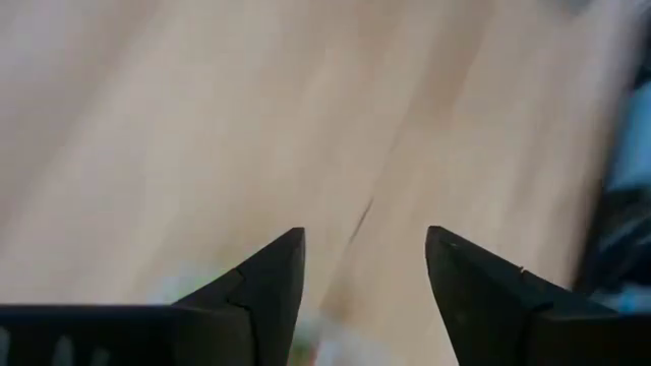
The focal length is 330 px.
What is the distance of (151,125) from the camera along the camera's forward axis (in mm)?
248

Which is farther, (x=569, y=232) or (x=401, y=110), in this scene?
(x=569, y=232)

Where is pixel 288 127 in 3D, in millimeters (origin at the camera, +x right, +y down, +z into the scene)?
(-33, -48, 272)

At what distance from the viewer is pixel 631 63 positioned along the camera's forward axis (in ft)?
1.224

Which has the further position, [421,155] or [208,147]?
[421,155]

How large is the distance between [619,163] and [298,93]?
353 mm

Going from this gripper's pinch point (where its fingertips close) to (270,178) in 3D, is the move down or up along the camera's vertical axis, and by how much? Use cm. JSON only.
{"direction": "up", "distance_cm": 2.5}

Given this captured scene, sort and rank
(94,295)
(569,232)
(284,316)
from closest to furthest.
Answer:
(284,316)
(94,295)
(569,232)

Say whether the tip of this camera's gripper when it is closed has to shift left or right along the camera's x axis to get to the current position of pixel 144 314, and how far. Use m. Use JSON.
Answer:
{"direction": "left", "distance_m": 0.031}

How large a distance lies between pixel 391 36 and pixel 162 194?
0.240 metres

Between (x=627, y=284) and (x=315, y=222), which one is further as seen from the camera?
(x=627, y=284)

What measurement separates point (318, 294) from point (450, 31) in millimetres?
276

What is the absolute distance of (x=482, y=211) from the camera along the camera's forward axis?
305mm

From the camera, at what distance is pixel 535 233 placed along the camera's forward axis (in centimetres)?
31.7

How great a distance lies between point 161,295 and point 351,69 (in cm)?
23.7

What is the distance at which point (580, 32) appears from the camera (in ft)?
1.183

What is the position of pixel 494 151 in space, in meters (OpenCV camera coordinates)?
(0.160, -0.033, 0.316)

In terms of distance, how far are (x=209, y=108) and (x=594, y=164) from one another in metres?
0.386

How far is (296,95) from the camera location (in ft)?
0.907

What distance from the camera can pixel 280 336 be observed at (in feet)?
0.251

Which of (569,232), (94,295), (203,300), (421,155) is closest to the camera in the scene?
(203,300)

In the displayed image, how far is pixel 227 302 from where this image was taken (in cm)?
6.1

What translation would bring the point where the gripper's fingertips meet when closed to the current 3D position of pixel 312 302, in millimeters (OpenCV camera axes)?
(-23, 73, 152)

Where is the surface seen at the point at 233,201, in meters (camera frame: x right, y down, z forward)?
(-0.074, 0.012, 0.256)

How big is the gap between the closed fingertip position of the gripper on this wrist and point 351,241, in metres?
0.167

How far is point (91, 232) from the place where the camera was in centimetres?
23.1

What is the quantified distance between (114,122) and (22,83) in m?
0.064
